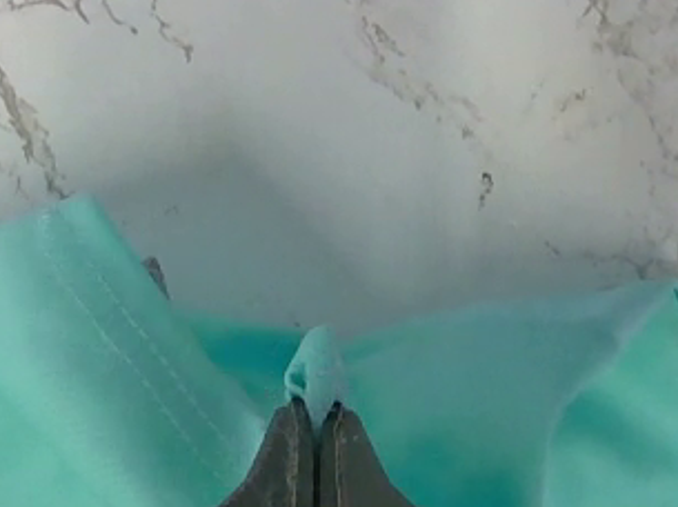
The actual distance between the point at (399, 98) and the point at (181, 116) is close to 5.8 cm.
By my estimate, the point at (78, 299) is 19.0 cm from the camera.
The point at (399, 98) has a depth from the camera of 22.8 cm.
Along the camera's viewing axis, the point at (599, 3) is 22.0 cm out.
The point at (603, 376) is more remote from the camera than the point at (258, 488) by 11.9 cm.
In this image, the depth of the point at (181, 116) is roughly 23.5 cm.
